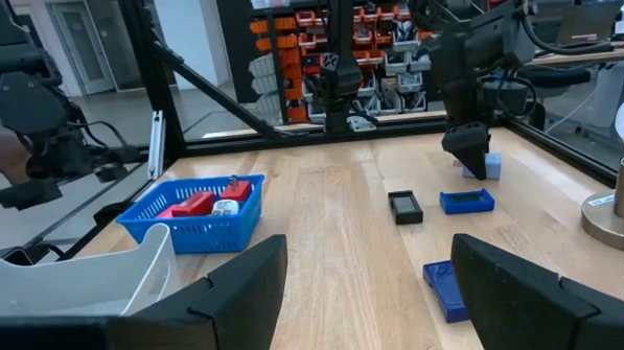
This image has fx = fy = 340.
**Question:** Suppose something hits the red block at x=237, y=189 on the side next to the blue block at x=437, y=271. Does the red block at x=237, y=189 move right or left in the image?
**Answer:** Left

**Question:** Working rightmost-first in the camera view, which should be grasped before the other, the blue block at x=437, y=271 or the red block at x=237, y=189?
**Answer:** The blue block

